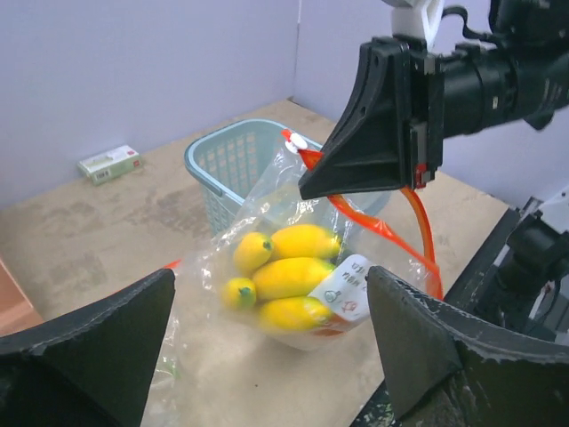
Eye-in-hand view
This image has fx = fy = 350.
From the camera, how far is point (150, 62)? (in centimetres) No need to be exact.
74 centimetres or so.

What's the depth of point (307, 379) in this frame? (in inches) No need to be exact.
It's 18 inches away.

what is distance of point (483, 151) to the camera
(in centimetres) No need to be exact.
80 centimetres, roughly.

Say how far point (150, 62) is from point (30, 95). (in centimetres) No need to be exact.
It's about 24 centimetres.

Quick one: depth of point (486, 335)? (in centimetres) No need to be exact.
8 centimetres or so.

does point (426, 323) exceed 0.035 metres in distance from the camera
yes

